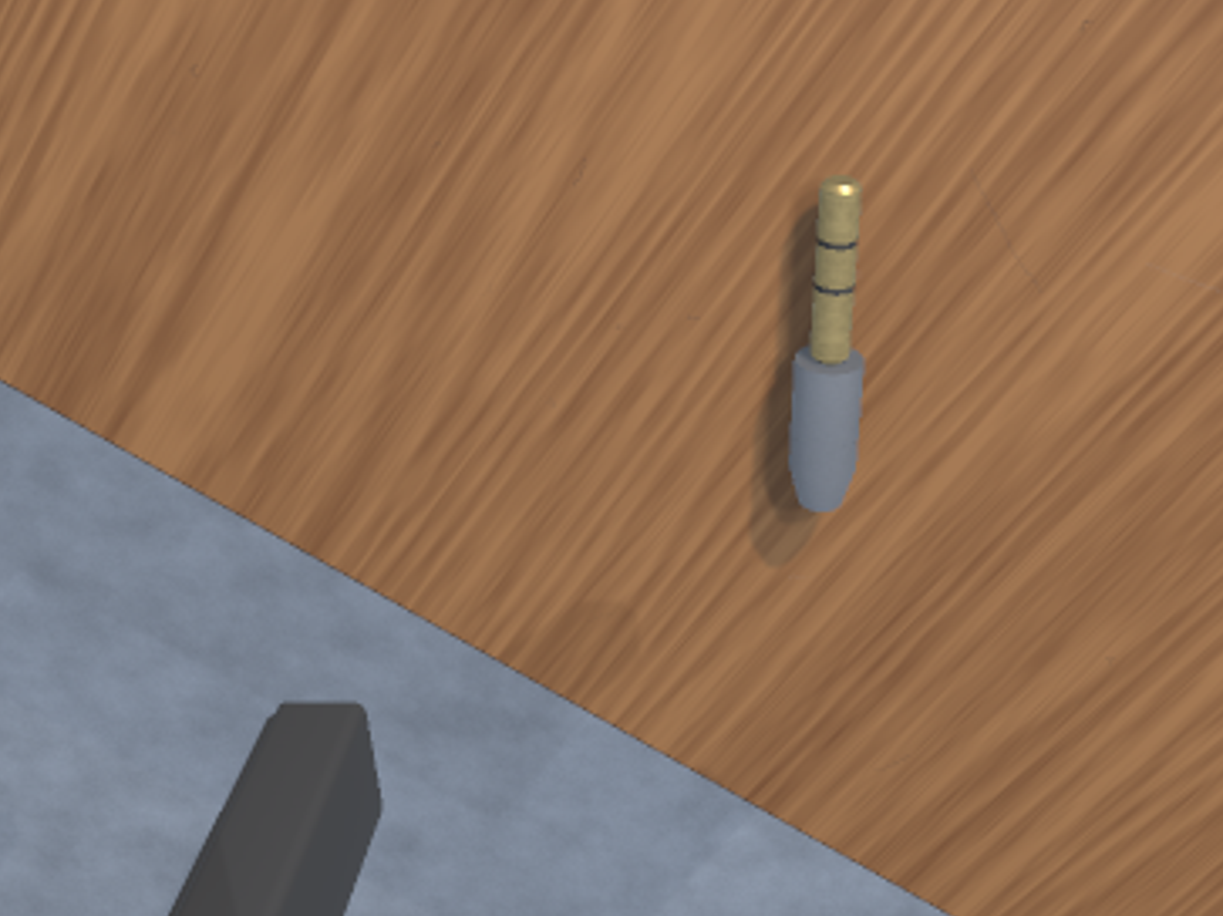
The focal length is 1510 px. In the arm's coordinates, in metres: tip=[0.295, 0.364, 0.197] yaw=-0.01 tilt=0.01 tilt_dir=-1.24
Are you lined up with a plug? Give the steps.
Plug: at (830, 358)
Spot straight below the gripper: (816, 296)
Offset right in the picture ≈ 0.002 m
Offset up in the picture ≈ -0.010 m
Picture right, in the arm's axes = (cos(yaw), sin(yaw)) = (cos(-0.01), sin(-0.01)) = (1.000, -0.010)
Picture up, in the arm's axes = (-sin(yaw), cos(yaw)) = (0.010, 1.000)
Move = offset right · picture right + offset up · picture up = 0.002 · (1.000, -0.010) + (-0.010) · (0.010, 1.000) = (0.002, -0.010) m
Target = tip + move = (0.295, 0.364) + (0.002, -0.010) = (0.297, 0.354) m
Length of the move = √(0.002² + (-0.010)²) = 0.010 m
Lined up (within 0.02 m)? 0.010 < 0.02, so yes
